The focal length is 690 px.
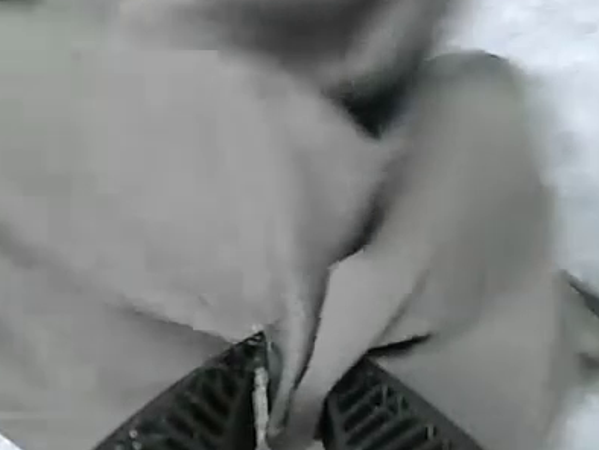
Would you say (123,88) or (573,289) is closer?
(123,88)

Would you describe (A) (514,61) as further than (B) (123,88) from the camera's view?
Yes

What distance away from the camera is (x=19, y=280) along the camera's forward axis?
187 millimetres

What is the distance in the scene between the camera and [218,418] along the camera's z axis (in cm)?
9.8

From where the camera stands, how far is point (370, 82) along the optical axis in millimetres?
184

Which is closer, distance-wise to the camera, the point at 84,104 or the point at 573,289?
the point at 84,104

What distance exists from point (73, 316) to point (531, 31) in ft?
0.513

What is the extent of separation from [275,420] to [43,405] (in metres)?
0.100

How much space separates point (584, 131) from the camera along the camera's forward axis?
212 millimetres

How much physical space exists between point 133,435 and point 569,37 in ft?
0.582

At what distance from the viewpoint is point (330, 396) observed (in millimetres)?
106

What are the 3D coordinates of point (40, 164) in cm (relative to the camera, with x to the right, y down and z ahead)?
(-6.7, -1.5, 18.1)

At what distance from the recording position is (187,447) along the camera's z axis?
9.0 cm

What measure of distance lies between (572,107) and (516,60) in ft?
0.074

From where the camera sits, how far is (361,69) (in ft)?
0.600

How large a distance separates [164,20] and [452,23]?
3.21 inches

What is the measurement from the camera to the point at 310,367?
115mm

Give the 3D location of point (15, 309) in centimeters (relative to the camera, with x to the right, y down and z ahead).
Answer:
(-7.5, 2.2, 18.7)

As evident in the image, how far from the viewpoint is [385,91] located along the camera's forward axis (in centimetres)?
18.5

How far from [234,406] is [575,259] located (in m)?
0.153

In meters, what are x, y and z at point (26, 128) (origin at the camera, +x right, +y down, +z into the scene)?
(-0.070, -0.025, 0.181)
